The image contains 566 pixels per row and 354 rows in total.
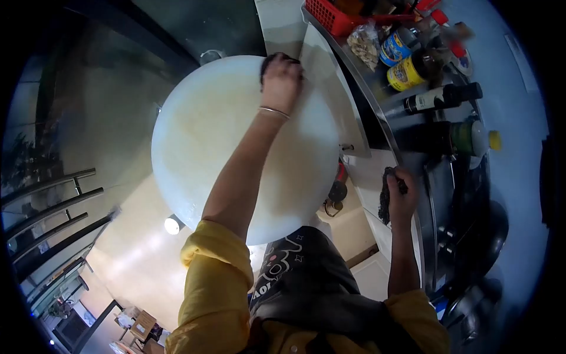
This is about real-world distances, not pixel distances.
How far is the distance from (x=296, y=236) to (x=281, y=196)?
1.175 ft

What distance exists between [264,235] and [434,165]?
501mm

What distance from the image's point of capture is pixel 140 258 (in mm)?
1308

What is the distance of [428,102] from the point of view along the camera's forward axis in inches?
10.33

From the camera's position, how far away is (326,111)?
1.144 feet

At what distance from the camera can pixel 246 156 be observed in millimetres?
260

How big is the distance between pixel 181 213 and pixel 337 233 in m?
1.12

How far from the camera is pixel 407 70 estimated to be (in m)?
0.25

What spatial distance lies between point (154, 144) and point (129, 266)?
6.645ft

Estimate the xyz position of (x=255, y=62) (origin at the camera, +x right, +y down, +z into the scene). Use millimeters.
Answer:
(-45, -249, 317)

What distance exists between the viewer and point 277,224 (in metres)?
0.39

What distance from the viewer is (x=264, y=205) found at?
0.39 meters

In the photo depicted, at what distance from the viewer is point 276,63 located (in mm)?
283

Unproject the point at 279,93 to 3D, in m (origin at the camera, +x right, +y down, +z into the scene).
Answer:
(0.004, -0.142, 0.269)

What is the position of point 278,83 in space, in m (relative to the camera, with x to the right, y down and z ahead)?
(0.001, -0.159, 0.265)

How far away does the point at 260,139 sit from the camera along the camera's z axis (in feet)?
0.89
